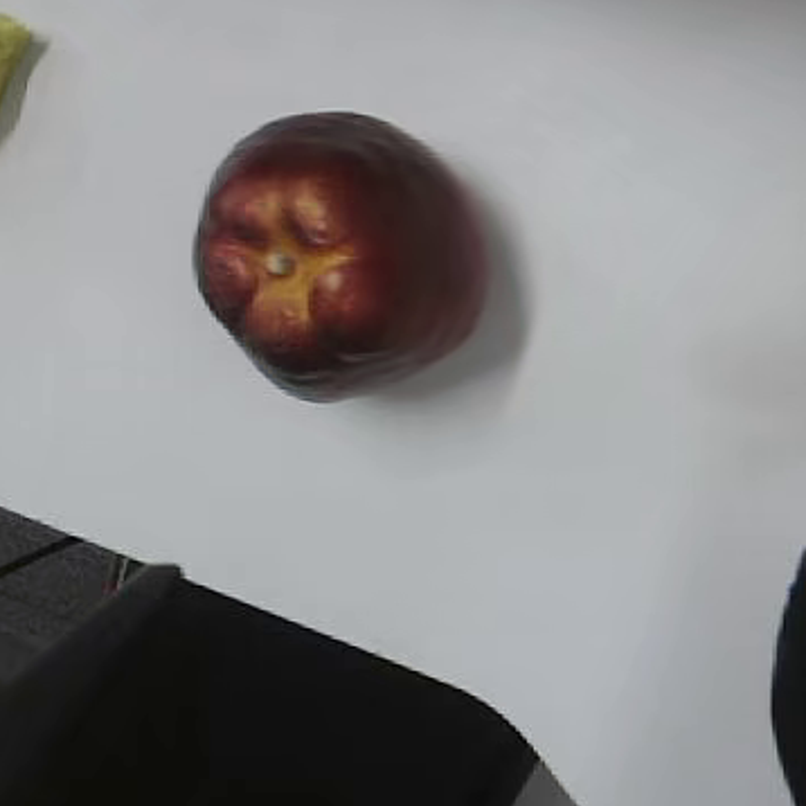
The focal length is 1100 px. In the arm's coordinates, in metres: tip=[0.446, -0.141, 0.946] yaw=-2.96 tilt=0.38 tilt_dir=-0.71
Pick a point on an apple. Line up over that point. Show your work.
Apple: at (341, 264)
Going straight down, the gripper lands at: (647, 412)
Error right in the picture: about -0.061 m
Error up in the picture: about 0.042 m
Picture right, in the arm's axes = (cos(yaw), sin(yaw)) = (cos(-2.96), sin(-2.96)) = (-0.984, -0.181)
Picture up, in the arm's axes = (-sin(yaw), cos(yaw)) = (0.181, -0.984)
Move = error right * picture right + error up * picture up = -0.061 * (-0.984, -0.181) + 0.042 * (0.181, -0.984) = (0.068, -0.030) m
Goal = tip + move = (0.446, -0.141) + (0.068, -0.030) = (0.514, -0.171) m
Distance to move = sqrt(0.068^2 + (-0.030)^2) = 0.074 m
Lined up already (within 0.02 m)? 0.074 >= 0.02, so no
